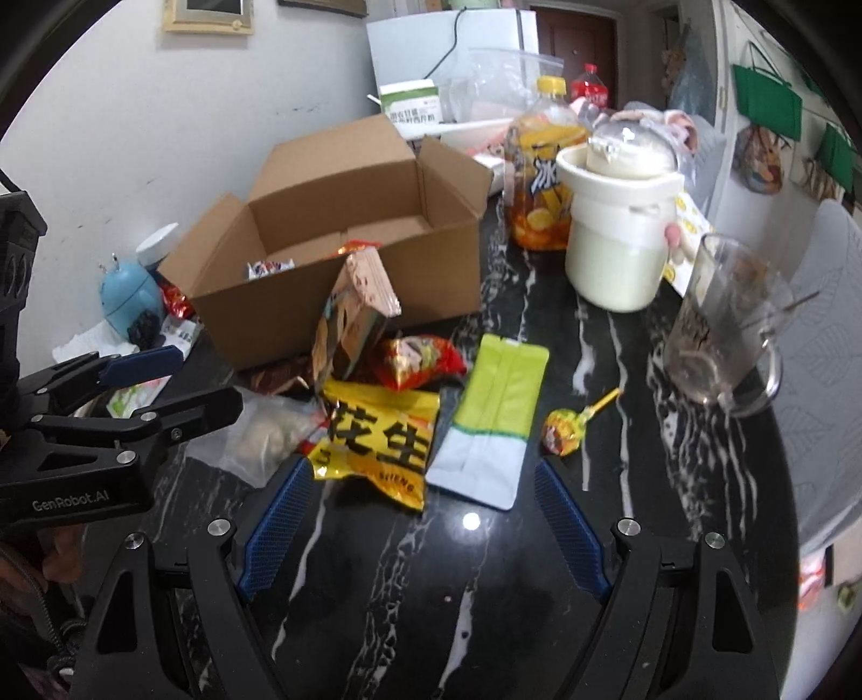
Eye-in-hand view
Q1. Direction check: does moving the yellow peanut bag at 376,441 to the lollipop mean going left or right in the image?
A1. right

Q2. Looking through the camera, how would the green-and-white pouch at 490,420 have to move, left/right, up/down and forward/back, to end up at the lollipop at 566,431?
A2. 1.6 inches to the right / 0.1 inches down / 1.1 inches back

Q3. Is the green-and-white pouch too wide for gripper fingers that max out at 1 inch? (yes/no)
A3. yes

